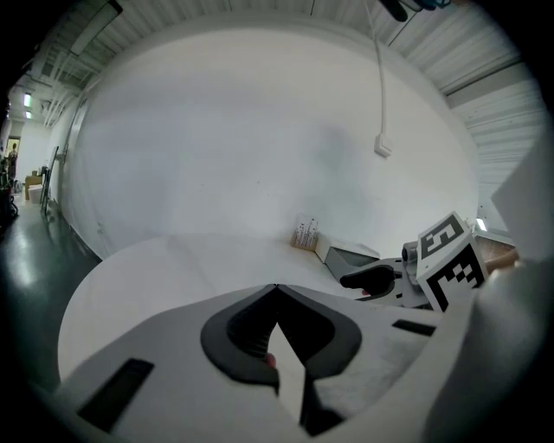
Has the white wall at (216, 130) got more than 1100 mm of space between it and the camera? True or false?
false
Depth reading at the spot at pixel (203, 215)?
about 531 mm
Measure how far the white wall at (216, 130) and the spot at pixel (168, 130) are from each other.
about 283 mm
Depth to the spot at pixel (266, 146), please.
about 494 mm
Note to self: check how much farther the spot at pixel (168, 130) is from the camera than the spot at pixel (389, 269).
about 308 mm
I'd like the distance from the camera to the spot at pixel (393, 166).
about 510 mm
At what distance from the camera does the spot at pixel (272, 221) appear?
about 542 mm
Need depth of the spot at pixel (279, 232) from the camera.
about 549 mm
